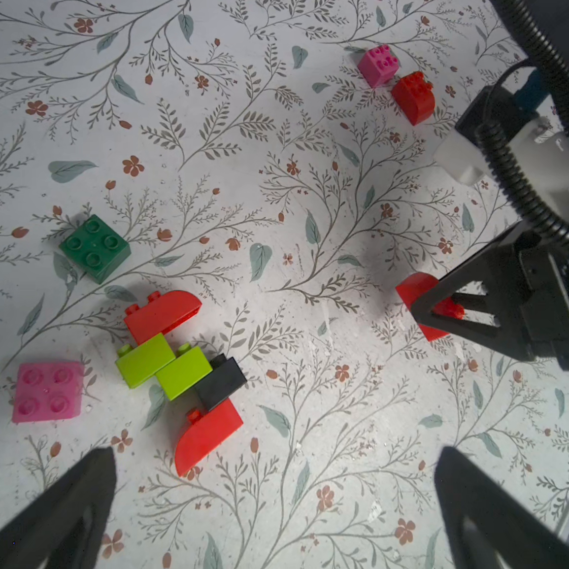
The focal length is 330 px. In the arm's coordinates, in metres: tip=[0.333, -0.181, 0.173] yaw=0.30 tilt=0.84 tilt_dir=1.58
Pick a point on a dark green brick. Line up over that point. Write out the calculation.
Dark green brick: at (96, 248)
Where the gripper would land: (211, 424)
Error right in the picture ≈ -0.084 m
Error up in the picture ≈ 0.107 m
Picture right, in the arm's axes = (cos(yaw), sin(yaw)) = (cos(0.30), sin(0.30)) = (0.955, 0.296)
Picture up, in the arm's axes = (-sin(yaw), cos(yaw)) = (-0.296, 0.955)
Move = error right * picture right + error up * picture up = -0.084 * (0.955, 0.296) + 0.107 * (-0.296, 0.955) = (-0.112, 0.077) m
New position = tip + move = (0.333, -0.181) + (-0.112, 0.077) = (0.221, -0.104) m
Length of the move = sqrt((-0.112)^2 + 0.077^2) = 0.136 m
Lined up to begin with (within 0.02 m)? 0.136 >= 0.02, so no
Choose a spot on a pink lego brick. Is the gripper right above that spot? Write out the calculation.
Pink lego brick: at (50, 382)
Where the gripper would land: (211, 424)
Error right in the picture ≈ -0.097 m
Error up in the picture ≈ 0.024 m
Picture right, in the arm's axes = (cos(yaw), sin(yaw)) = (cos(0.30), sin(0.30)) = (0.955, 0.296)
Picture up, in the arm's axes = (-sin(yaw), cos(yaw)) = (-0.296, 0.955)
Move = error right * picture right + error up * picture up = -0.097 * (0.955, 0.296) + 0.024 * (-0.296, 0.955) = (-0.100, -0.006) m
New position = tip + move = (0.333, -0.181) + (-0.100, -0.006) = (0.233, -0.187) m
Length of the move = sqrt((-0.100)^2 + (-0.006)^2) = 0.100 m
Lined up (within 0.02 m)? 0.100 >= 0.02, so no
